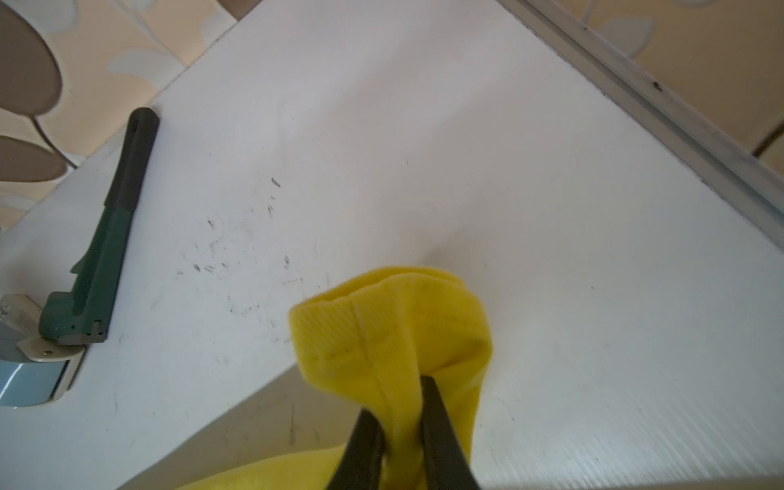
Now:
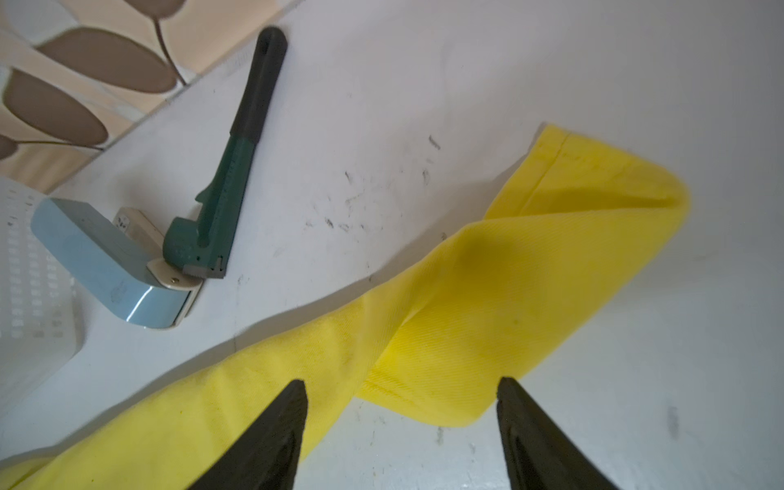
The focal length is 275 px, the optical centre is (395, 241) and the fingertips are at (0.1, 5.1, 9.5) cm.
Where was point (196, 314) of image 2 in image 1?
[80, 383]
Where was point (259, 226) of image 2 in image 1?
[139, 284]
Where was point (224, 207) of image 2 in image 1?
[100, 273]
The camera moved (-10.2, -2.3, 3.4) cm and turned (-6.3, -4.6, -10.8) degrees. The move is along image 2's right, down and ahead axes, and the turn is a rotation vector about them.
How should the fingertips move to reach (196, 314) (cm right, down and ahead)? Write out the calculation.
In image 1: (80, 383)
Lens distortion: small
With the camera's turn undone = (80, 383) rotated by (6.3, 4.6, 10.8) degrees = (121, 286)
Shift in x = 121 - 196 = -75 px
Pixels from centre = 121 - 395 = -274 px
Depth = (focal length * move right - pixels from centre * move ahead) / shift = (275 * (-10.2) - (-274) * 3.4) / (-75) = (-2805 - (-931.6)) / (-75) = -1873.4 / (-75) = 25.0 cm
Right of the camera ~ -18.2 cm
Down from the camera ~ 6.2 cm
Offset = (right, down, depth) - fingertips = (-18.2, 6.2, 25.0) - (0.1, 5.1, 9.5) = (-18.3, 1.1, 15.5) cm
Would the fingertips close on that exact spot? no
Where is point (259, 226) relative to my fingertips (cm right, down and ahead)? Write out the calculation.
In image 1: (139, 284)
Lens distortion: small
With the camera's turn undone = (139, 284) rotated by (6.3, 4.6, 10.8) degrees = (177, 209)
Shift in x = 177 - 259 = -82 px
Pixels from centre = 177 - 395 = -218 px
Depth = (focal length * move right - pixels from centre * move ahead) / shift = (275 * (-10.2) - (-218) * 3.4) / (-82) = (-2805 - (-741.2)) / (-82) = -2063.8 / (-82) = 25.2 cm
Right of the camera = (x - centre x) * depth / focal length = (259 - 395) * 25.2 / 275 = -12.5 cm
Down from the camera = (y - centre y) * depth / focal length = (226 - 241) * 25.2 / 275 = -1.4 cm
Offset = (right, down, depth) - fingertips = (-12.5, -1.4, 25.2) - (0.1, 5.1, 9.5) = (-12.6, -6.5, 15.7) cm
Would the fingertips close on that exact spot? no
